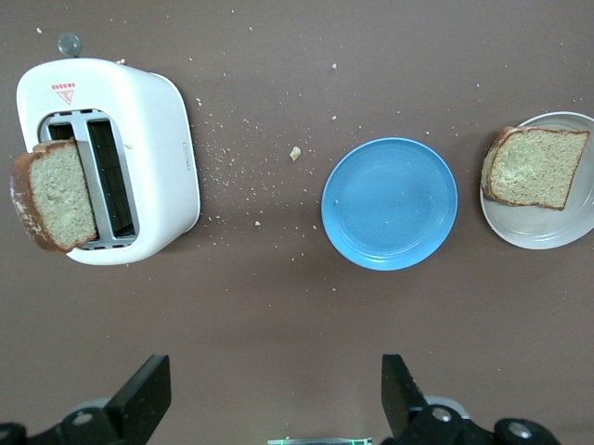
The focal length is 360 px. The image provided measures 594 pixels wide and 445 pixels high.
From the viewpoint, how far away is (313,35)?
1.597 ft

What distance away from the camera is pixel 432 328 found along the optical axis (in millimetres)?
600

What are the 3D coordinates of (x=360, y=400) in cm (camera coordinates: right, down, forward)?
(10.8, 31.3, 64.1)

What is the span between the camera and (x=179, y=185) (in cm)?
45.6

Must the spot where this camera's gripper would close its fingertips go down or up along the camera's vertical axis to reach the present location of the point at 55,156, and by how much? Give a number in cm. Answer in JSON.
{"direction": "up", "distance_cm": 13.1}

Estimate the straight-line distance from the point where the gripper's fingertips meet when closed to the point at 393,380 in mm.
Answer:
58

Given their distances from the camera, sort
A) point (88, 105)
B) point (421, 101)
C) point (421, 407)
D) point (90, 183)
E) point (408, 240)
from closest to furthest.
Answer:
point (421, 407) → point (88, 105) → point (90, 183) → point (421, 101) → point (408, 240)

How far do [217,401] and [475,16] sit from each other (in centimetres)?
73.4

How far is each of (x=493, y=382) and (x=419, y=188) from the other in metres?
0.380

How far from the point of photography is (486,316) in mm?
591

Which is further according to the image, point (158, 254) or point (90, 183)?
point (158, 254)

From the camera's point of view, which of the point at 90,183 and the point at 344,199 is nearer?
the point at 90,183

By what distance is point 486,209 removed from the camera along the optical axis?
20.74 inches

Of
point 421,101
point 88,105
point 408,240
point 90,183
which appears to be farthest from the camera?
point 408,240

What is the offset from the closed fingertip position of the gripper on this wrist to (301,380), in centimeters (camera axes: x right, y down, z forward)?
(1.2, 21.0, 46.8)

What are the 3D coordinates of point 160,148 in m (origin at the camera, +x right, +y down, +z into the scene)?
(-0.159, -0.088, 0.407)

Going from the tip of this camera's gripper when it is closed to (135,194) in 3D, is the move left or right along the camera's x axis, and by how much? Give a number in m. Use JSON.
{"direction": "left", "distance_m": 0.166}

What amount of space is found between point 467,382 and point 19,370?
0.796m

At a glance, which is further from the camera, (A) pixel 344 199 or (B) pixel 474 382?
(B) pixel 474 382

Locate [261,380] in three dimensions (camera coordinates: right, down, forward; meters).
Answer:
(-0.069, 0.273, 0.634)

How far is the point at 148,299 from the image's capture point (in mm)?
597

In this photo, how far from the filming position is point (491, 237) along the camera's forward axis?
55.6 cm

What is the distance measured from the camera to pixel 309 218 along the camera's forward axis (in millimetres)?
554

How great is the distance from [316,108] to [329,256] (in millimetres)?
224

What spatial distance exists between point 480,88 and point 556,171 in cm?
15.8

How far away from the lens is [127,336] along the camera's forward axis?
616 millimetres

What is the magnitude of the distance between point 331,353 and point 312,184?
295 mm
